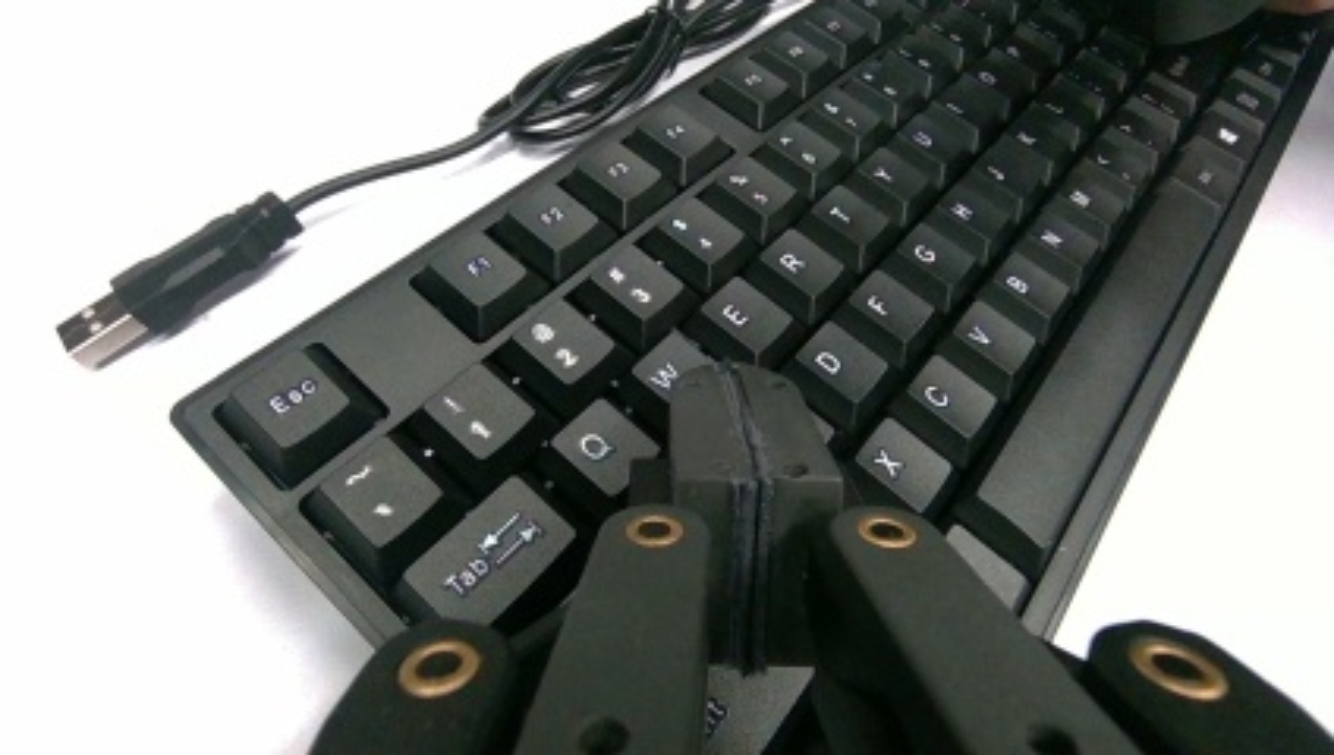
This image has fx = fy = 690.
Is the USB plug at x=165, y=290 too broad to fit between fingers with a 2.8 centimeters opening?
A) No
B) Yes
-> A) No
Going by the photo, to move the black keyboard at x=913, y=212 to where the USB plug is, would you go right or left?
A) left
B) right
-> A) left
